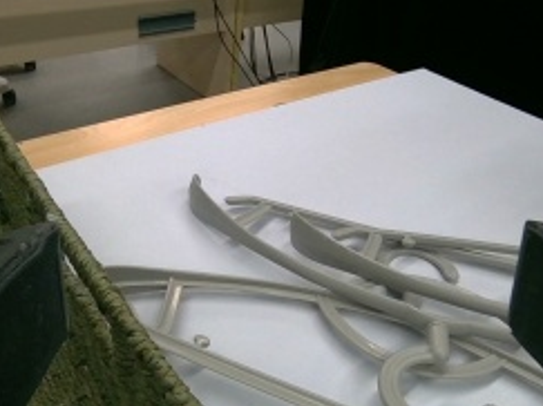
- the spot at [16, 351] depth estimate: 7.1 cm
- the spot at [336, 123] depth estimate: 57.3 cm
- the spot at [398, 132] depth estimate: 57.1 cm
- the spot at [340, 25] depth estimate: 144.4 cm
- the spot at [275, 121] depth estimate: 56.5 cm
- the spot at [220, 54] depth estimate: 186.3 cm
